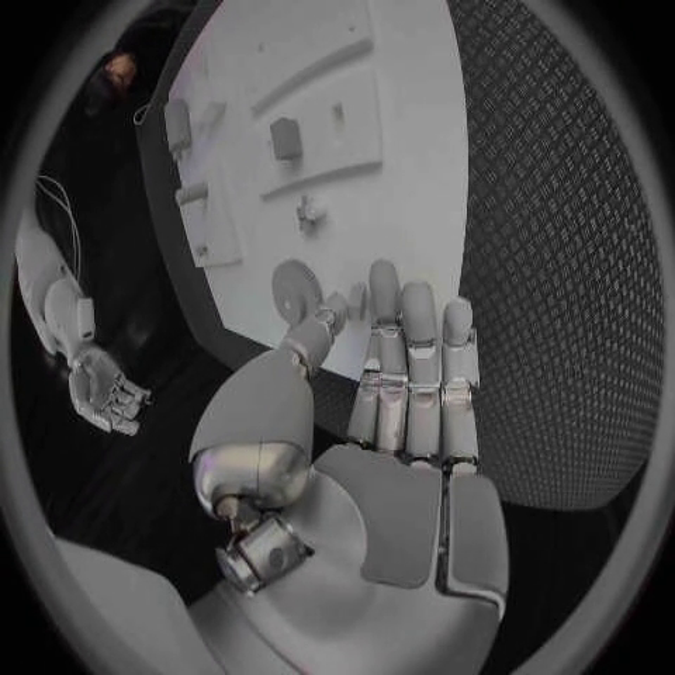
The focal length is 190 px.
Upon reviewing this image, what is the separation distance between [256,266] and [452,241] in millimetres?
200

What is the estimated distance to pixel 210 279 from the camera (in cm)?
29.2

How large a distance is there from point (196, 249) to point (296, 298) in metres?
0.224

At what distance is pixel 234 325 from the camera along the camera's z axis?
31.6cm

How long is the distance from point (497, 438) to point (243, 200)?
337mm

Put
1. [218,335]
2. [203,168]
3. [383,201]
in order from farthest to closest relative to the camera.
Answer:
[218,335]
[203,168]
[383,201]

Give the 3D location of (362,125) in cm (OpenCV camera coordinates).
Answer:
(1.4, -10.4, 9.0)

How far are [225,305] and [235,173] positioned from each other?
0.637 feet

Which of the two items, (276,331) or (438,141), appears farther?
(276,331)

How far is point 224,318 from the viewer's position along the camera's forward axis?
32.9 cm

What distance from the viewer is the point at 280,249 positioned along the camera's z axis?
0.178 metres

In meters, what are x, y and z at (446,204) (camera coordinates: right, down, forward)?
(0.066, -0.065, 0.096)

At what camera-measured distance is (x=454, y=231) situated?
100mm

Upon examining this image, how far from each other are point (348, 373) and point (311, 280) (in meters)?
0.092

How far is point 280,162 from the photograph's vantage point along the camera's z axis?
0.126 metres

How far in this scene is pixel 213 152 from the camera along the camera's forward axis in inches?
6.25

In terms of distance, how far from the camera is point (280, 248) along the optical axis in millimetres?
177

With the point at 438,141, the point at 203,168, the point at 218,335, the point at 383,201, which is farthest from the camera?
the point at 218,335

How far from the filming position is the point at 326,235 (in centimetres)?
14.7

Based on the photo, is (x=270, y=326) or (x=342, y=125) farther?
(x=270, y=326)

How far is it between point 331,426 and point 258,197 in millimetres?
273

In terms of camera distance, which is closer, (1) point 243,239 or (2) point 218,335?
(1) point 243,239

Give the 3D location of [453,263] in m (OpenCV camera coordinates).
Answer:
(0.075, -0.039, 0.110)
